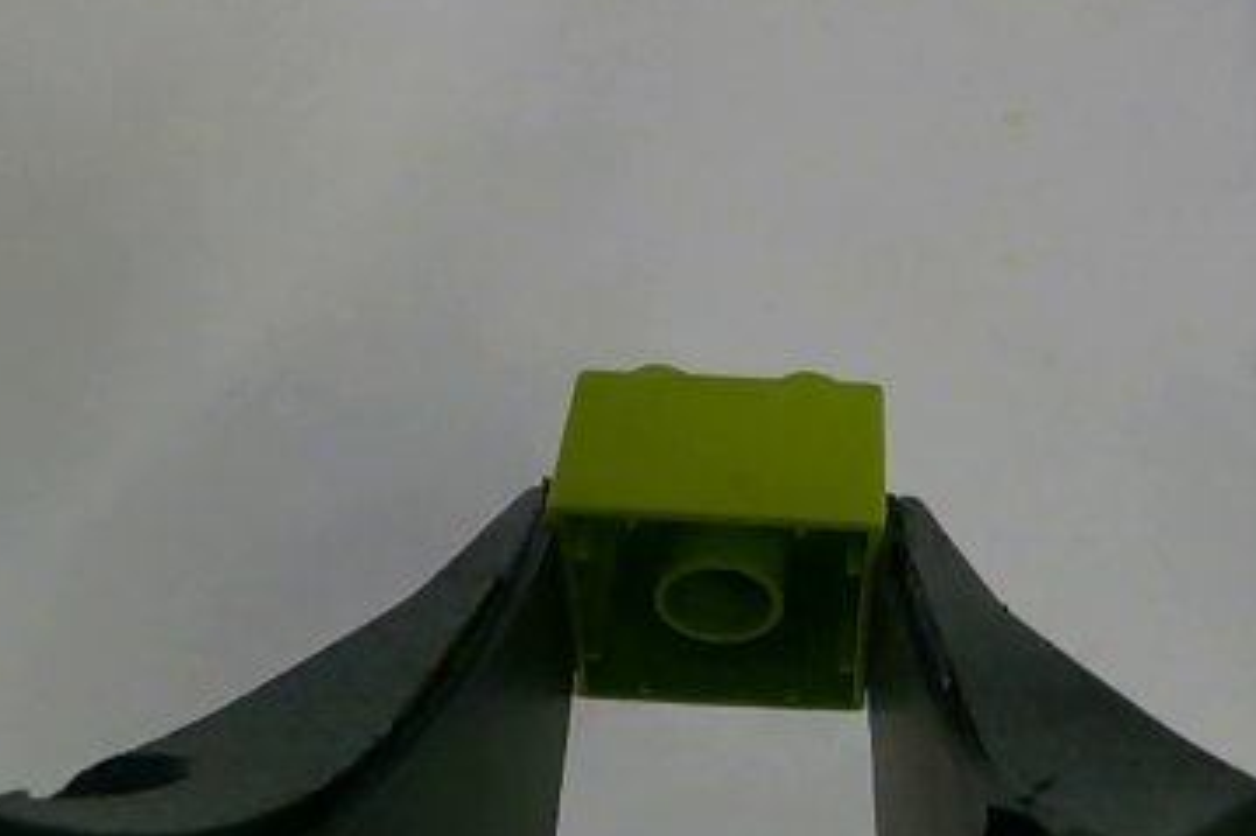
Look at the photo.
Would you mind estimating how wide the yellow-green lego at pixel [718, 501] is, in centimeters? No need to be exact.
around 3 centimeters
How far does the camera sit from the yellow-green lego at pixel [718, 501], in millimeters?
around 128 millimeters
